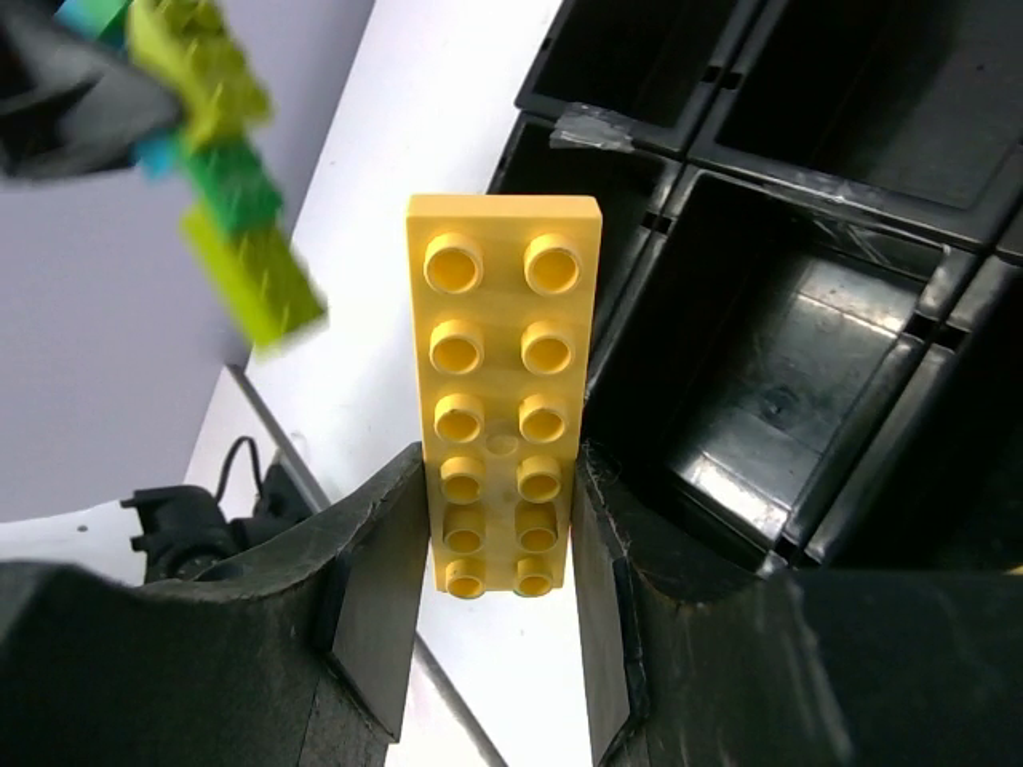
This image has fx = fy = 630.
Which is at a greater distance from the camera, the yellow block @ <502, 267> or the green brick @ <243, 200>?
That would be the green brick.
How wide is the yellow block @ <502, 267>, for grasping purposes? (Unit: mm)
Somewhere near 31 millimetres.
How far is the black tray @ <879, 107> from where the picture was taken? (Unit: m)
Maybe 0.289 metres.
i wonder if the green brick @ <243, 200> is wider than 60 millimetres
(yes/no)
No.
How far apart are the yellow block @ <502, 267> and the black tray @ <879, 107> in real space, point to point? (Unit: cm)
Straight line: 27.2 centimetres.
